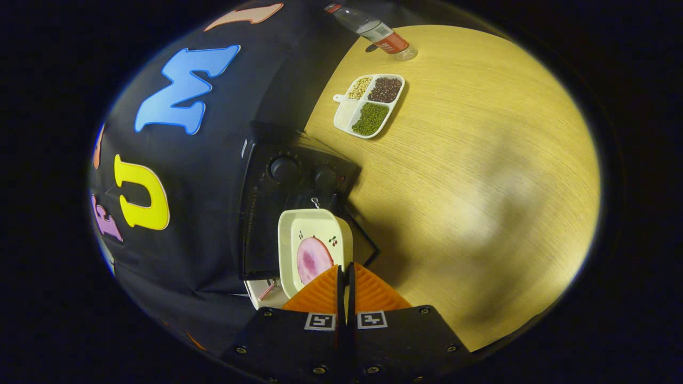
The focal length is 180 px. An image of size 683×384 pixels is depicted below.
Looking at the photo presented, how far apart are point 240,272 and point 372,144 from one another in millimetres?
406

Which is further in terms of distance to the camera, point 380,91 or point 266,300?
point 266,300

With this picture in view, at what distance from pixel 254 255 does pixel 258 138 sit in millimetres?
245

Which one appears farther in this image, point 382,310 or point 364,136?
point 364,136

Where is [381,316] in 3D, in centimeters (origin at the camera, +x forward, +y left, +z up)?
(6.1, -1.9, -6.6)

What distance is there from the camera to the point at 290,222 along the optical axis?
0.786 feet

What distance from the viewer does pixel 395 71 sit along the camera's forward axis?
0.24 metres

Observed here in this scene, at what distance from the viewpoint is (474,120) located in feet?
0.47

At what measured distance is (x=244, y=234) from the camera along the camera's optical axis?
248 mm

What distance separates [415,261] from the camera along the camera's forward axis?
0.20 metres

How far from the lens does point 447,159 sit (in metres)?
0.18

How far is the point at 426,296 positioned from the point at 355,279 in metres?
0.16

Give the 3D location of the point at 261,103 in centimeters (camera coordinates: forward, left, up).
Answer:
(36.2, 22.3, 28.6)

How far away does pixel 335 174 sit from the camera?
0.891ft

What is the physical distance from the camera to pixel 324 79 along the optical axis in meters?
0.41

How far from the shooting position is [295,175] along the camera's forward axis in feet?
0.73

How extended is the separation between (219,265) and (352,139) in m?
0.77

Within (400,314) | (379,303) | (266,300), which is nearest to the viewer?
(400,314)

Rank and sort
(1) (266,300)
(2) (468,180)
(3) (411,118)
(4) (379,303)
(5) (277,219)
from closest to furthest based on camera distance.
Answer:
(4) (379,303), (2) (468,180), (3) (411,118), (5) (277,219), (1) (266,300)

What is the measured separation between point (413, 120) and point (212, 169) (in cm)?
51.6

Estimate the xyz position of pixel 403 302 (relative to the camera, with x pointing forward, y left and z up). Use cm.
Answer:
(7.8, -3.7, -7.2)

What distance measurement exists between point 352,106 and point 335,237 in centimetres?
28.9

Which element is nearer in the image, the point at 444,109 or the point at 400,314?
the point at 400,314
